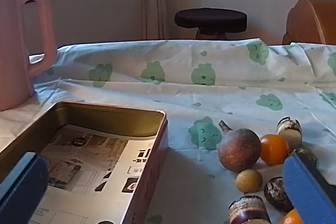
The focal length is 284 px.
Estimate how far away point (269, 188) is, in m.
0.245
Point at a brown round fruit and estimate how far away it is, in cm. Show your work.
Position in the image: (238, 149)
Edges: (228, 170), (250, 129)
Size in pixels = √((250 − 228)² + (170 − 129)²) = 47 px
True size ≈ 4.8 cm
Distance = focal length × true size / size in pixels = 284 × 4.8 / 47 = 29.0 cm
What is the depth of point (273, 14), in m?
2.475
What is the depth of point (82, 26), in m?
1.766
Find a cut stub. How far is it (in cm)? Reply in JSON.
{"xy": [249, 219], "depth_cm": 19.5}
